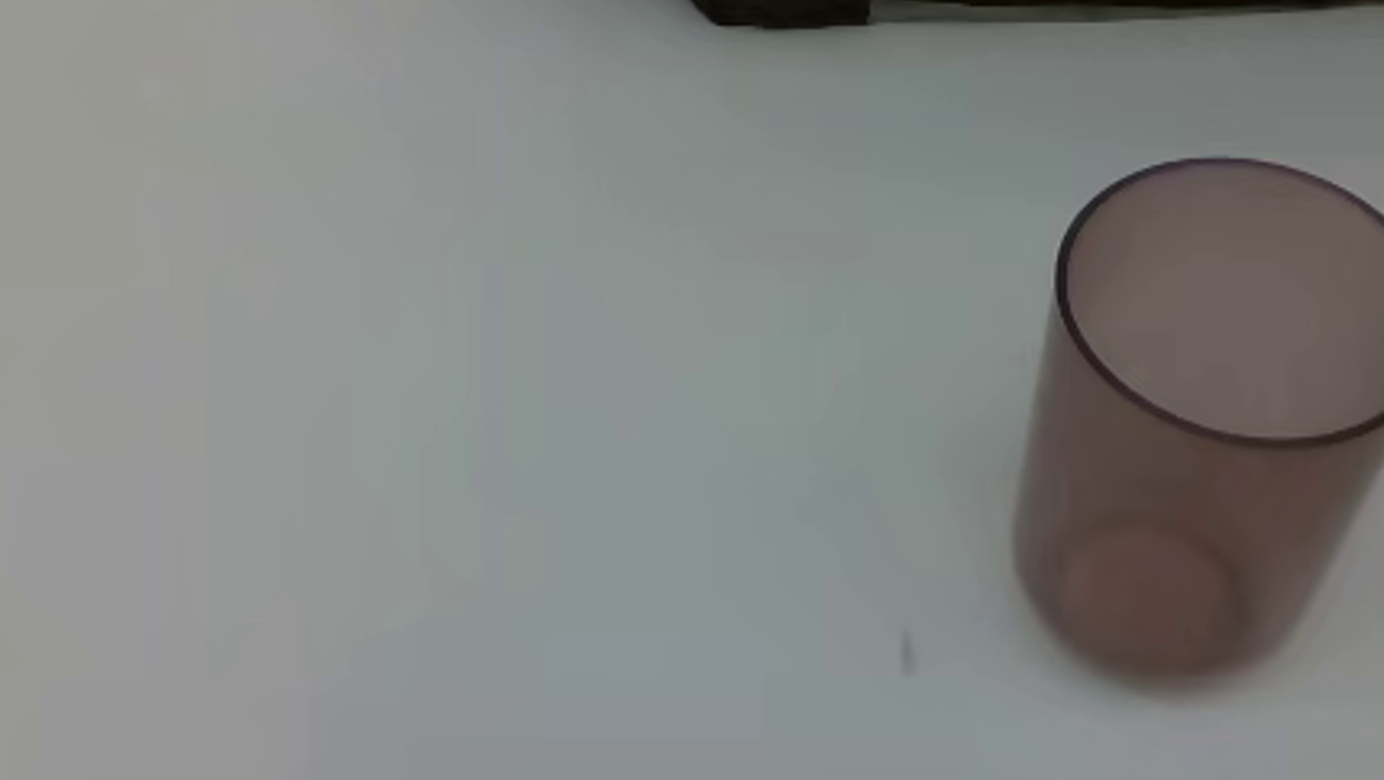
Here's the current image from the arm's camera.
> What's the actual width across the mauve cup seen at <1249, 322>? Give it in cm.
roughly 6.3 cm
> Looking at this picture, how long is the mauve cup seen at <1249, 322>? Give it in cm.
That's around 10.5 cm.
